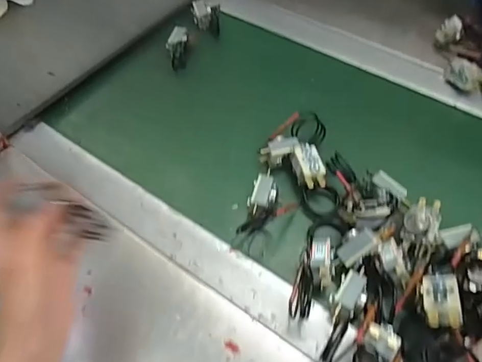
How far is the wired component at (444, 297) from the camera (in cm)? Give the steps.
Edges: (437, 273), (445, 326)
Physical size ≈ 4.5 cm
Size in the image = √((445 − 437)² + (326 − 273)²) = 54 px
Focal length ≈ 410 px
Distance from the camera = focal length × physical size / size in the image = 410 × 4.5 / 54 = 34.2 cm
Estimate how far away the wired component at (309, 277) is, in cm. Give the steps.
Edges: (325, 236), (302, 319)
Physical size ≈ 8.3 cm
Size in the image = √((325 − 302)² + (319 − 236)²) = 86 px
Distance from the camera = focal length × physical size / size in the image = 410 × 8.3 / 86 = 39.6 cm
